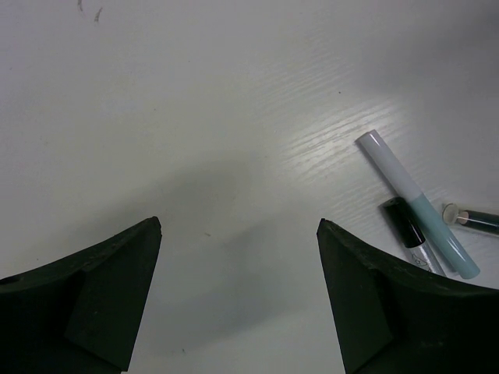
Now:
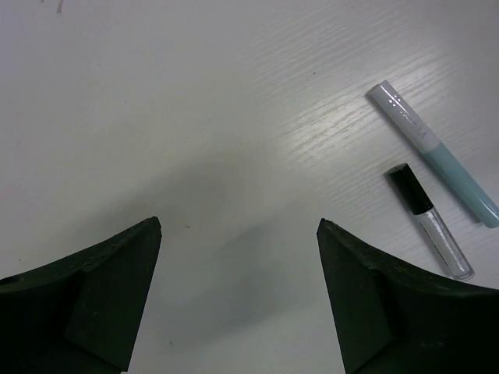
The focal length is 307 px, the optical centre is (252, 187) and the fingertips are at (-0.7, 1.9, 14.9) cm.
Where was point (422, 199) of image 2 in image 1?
[414, 233]
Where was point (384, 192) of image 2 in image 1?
[378, 222]
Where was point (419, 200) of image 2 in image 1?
[411, 234]
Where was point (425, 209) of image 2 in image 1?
[417, 244]
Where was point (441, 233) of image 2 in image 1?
[433, 266]
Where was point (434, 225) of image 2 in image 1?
[426, 259]
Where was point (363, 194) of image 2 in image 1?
[359, 221]
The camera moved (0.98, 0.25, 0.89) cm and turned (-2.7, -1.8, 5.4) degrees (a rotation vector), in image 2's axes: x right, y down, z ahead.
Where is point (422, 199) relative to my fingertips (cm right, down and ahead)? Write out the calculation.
Match in image 1: (414, 233)
Lens distortion: small
With the camera's turn undone = (414, 233) rotated by (2.7, 1.8, -5.4) degrees = (429, 203)
Shift in x = 429 - 422 = 7 px, too small to triangulate
Depth by eye: about 20.4 cm
Right of the camera = (x - centre x) * depth / focal length = (422 - 252) * 20.4 / 307 = 11.3 cm
Down from the camera = (y - centre y) * depth / focal length = (199 - 187) * 20.4 / 307 = 0.8 cm
From the fingertips = (right, down, depth) - fingertips = (11.3, 0.8, 20.4) - (-0.7, 1.9, 14.9) = (12.0, -1.1, 5.5) cm
If I closed now, would that point be between the fingertips? no
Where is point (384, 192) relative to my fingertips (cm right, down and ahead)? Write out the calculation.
Match in image 1: (378, 222)
Lens distortion: small
With the camera's turn undone = (378, 222) rotated by (2.7, 1.8, -5.4) degrees = (391, 195)
Shift in x = 391 - 384 = 7 px, too small to triangulate
Depth by eye: about 21.4 cm
Right of the camera = (x - centre x) * depth / focal length = (384 - 252) * 21.4 / 307 = 9.2 cm
Down from the camera = (y - centre y) * depth / focal length = (192 - 187) * 21.4 / 307 = 0.3 cm
From the fingertips = (right, down, depth) - fingertips = (9.2, 0.3, 21.4) - (-0.7, 1.9, 14.9) = (9.9, -1.6, 6.5) cm
If I closed now, would that point be between the fingertips? no
